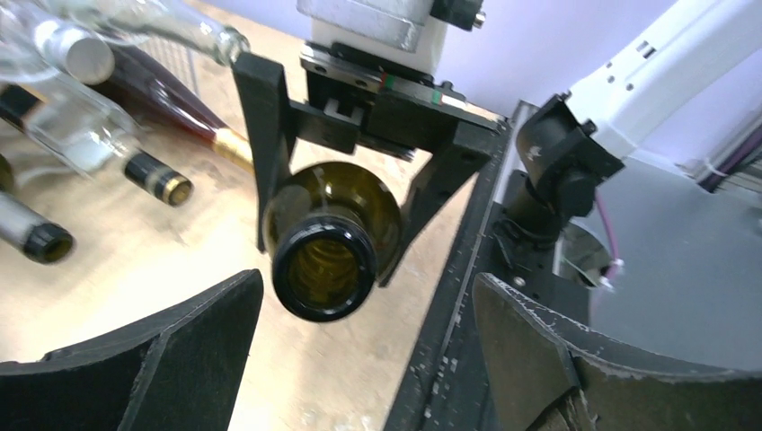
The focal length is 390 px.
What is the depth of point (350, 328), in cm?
33.5
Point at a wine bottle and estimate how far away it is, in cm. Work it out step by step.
Position in the image: (62, 114)
Edge pixels: (74, 169), (119, 107)
Size in the image = √((119 − 74)² + (169 − 107)²) = 77 px
Real size ≈ 6.8 cm
Depth = focal length × real size ÷ size in the image = 390 × 6.8 ÷ 77 = 34.4 cm
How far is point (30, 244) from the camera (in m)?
0.270
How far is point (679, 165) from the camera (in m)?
0.609
